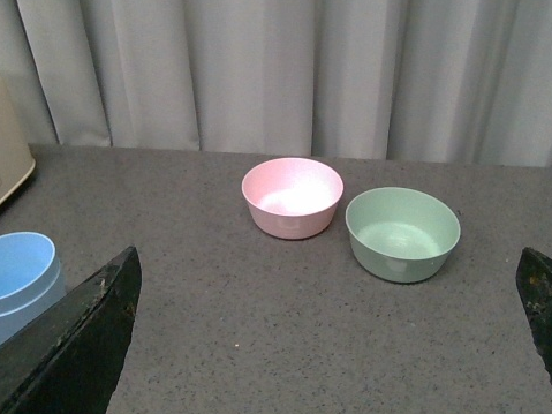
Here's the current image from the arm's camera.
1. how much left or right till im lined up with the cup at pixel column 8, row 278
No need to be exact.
left by 241 mm
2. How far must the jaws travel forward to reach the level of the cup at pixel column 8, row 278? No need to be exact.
206 mm
